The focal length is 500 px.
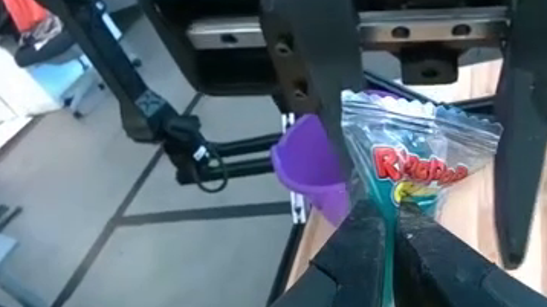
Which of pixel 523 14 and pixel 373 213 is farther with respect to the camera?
pixel 523 14

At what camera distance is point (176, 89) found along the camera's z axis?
131.07 inches

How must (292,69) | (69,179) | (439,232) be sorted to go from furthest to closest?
(69,179), (292,69), (439,232)

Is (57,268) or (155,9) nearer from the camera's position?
(155,9)

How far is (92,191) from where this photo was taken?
2879mm

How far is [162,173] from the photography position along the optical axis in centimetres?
268.7

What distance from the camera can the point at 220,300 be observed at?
181.9cm

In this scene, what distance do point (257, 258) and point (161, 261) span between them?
0.48 m

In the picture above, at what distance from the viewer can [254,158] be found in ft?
2.75

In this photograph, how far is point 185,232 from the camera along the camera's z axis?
7.256 ft

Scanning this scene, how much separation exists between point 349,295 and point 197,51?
13.9 cm

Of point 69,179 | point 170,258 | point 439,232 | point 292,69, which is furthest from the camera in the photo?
point 69,179

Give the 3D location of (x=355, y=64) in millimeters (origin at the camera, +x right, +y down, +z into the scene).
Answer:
(24, -26, 146)

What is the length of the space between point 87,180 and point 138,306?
1206 mm

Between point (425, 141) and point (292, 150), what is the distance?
47.8 centimetres

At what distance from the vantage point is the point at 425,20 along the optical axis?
156 millimetres

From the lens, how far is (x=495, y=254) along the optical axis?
506 mm

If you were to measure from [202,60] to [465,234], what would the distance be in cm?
44.6

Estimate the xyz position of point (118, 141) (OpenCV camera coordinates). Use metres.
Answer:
(-0.934, -0.077, 3.223)

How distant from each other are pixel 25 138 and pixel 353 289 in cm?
432.6

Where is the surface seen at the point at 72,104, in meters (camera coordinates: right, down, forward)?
(-1.411, -0.351, 3.780)

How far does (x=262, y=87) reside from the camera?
198 millimetres

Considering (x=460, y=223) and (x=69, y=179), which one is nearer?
(x=460, y=223)
